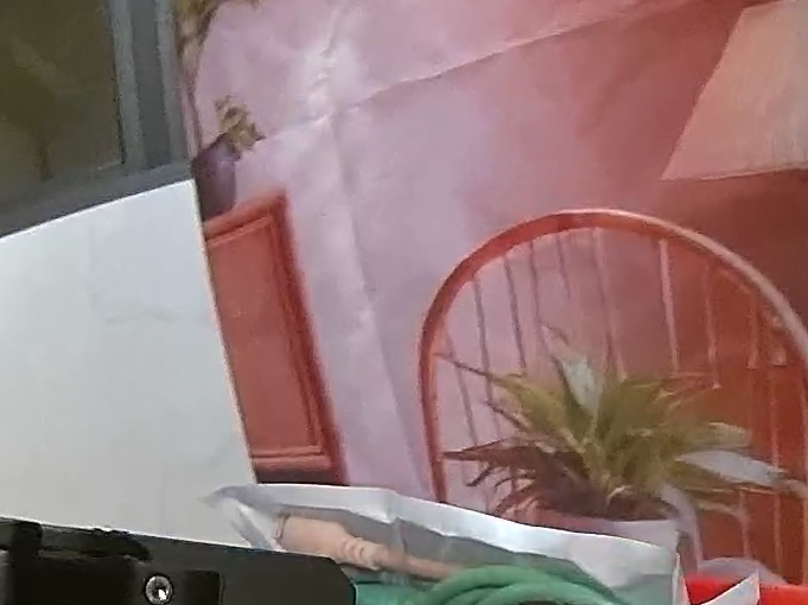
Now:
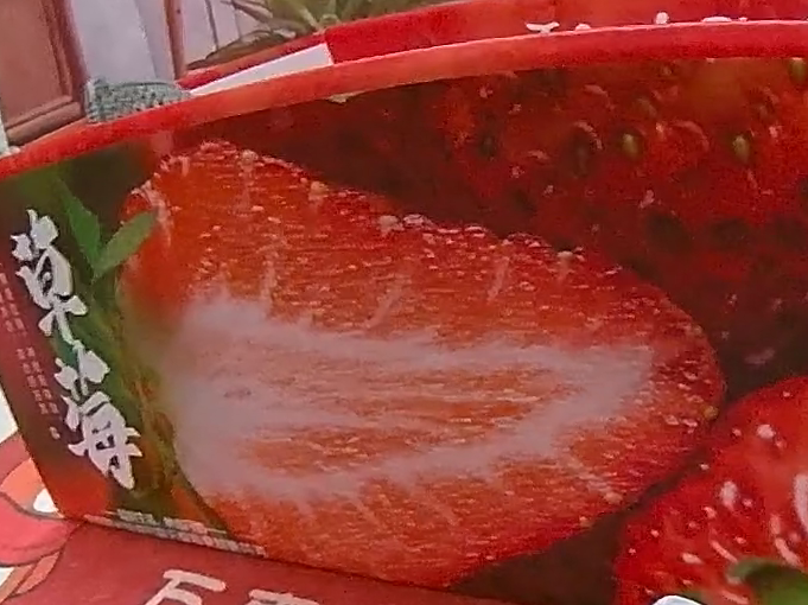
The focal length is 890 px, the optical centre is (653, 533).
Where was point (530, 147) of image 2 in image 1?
out of view
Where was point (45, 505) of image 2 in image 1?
out of view
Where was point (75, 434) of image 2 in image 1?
out of view
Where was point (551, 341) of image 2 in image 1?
out of view
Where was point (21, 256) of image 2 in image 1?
out of view
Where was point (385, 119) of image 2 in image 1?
out of view
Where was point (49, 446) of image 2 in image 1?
out of view
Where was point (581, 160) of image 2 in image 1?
out of view
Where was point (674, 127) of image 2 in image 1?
out of view
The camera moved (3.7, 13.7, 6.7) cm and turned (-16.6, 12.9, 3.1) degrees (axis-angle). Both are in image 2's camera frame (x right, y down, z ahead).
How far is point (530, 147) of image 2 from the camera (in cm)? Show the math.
Same point in image 1: out of view, so can't triangulate
Depth ≈ 13.8 cm
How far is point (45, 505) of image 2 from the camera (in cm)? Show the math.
Same point in image 1: out of view, so can't triangulate
Depth ≈ 27.8 cm
